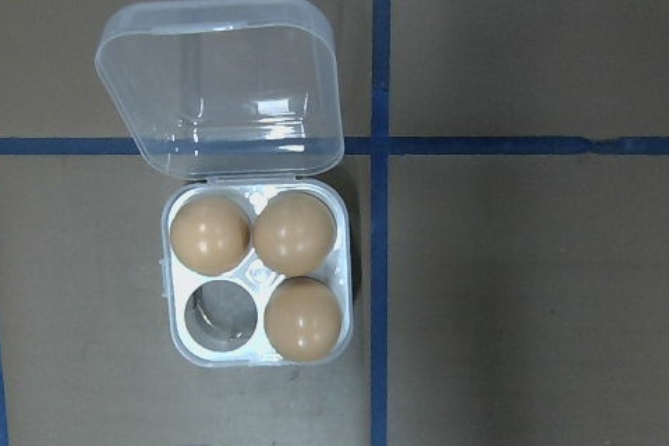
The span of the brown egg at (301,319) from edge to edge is 4.0 cm.
